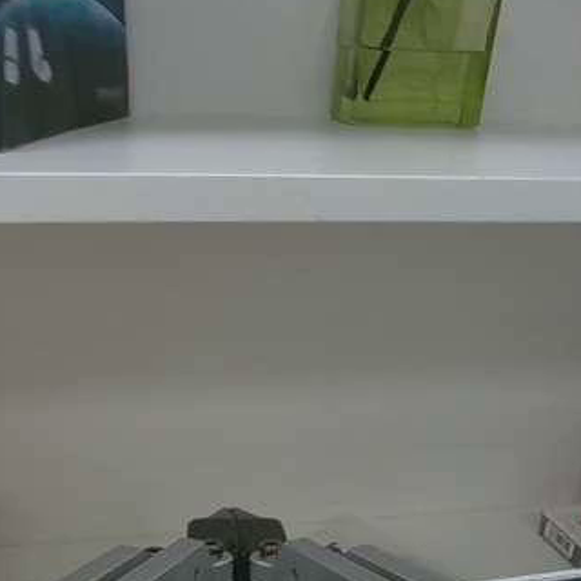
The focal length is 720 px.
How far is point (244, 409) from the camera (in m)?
0.576
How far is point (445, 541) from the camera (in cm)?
61.8
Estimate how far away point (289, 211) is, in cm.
26.7
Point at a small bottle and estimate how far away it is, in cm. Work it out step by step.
Pixel: (418, 24)
Opposite edges: (340, 17), (493, 29)
Apparent size = √((493 − 340)² + (29 − 17)²) = 153 px
True size ≈ 9.6 cm
Depth = focal length × true size / apparent size = 720 × 9.6 / 153 = 45.2 cm
